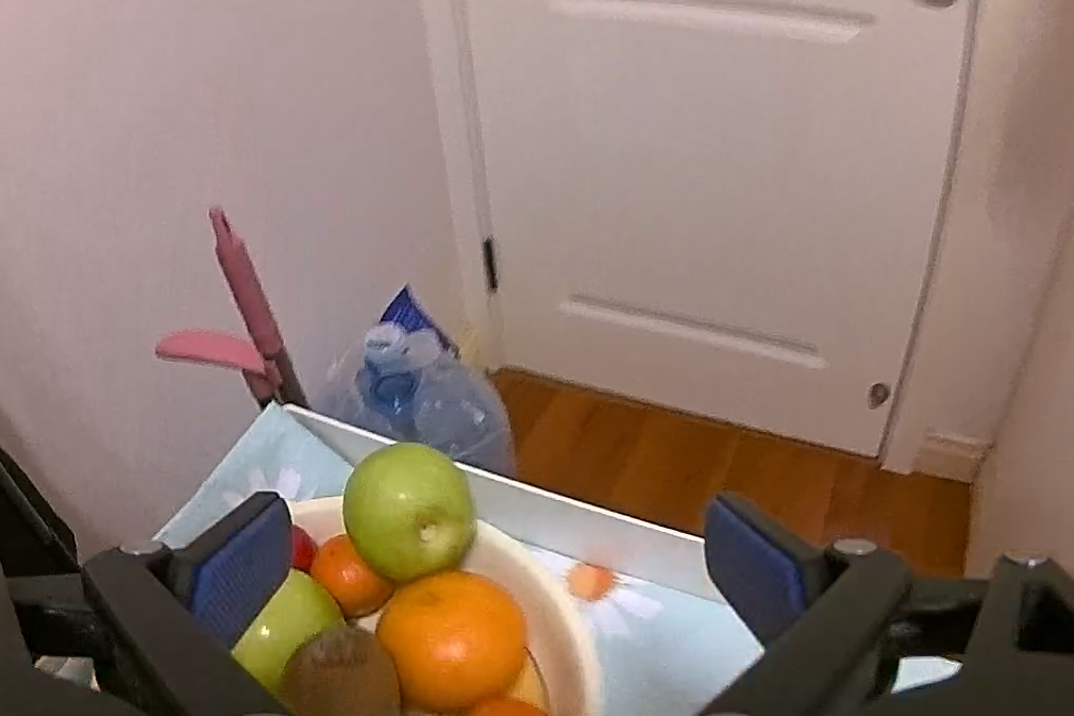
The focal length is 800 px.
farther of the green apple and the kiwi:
green apple
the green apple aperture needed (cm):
5.2
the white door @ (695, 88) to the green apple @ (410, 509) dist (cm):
96.7
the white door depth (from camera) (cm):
110.3
